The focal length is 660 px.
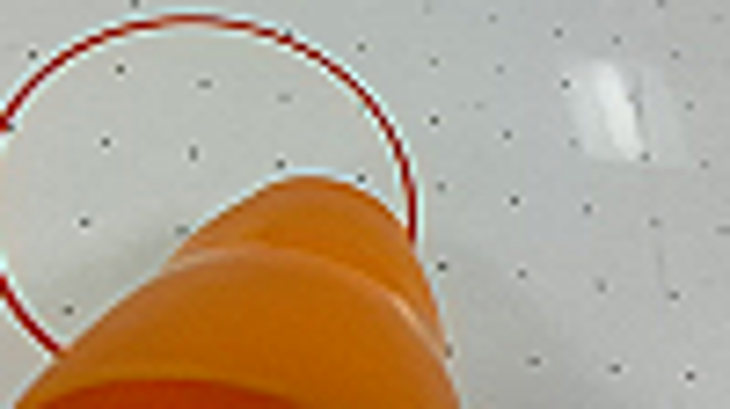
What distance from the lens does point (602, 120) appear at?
0.241 meters

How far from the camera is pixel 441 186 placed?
0.695 feet

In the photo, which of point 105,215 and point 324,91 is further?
point 324,91

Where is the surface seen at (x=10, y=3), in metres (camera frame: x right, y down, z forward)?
(-0.110, -0.063, 0.198)

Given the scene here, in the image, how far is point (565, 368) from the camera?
0.643 ft

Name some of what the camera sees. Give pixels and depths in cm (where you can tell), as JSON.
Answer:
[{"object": "red printed circle", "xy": [10, 142], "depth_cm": 17.9}, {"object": "orange bowl", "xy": [237, 398]}]

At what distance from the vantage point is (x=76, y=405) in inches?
4.51

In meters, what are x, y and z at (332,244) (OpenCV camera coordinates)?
(-0.007, 0.008, 0.139)

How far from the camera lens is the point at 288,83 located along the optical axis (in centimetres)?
21.3

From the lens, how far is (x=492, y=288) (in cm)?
20.1

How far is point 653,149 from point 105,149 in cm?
18.5

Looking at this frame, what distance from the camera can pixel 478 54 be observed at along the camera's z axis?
24.0 centimetres

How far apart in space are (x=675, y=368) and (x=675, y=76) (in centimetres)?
11.6

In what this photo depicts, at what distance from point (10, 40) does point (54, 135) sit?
0.118 feet

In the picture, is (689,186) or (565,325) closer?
(565,325)

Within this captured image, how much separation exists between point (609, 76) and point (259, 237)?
168 mm

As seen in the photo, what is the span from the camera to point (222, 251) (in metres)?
0.132

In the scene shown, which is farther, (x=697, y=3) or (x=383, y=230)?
(x=697, y=3)
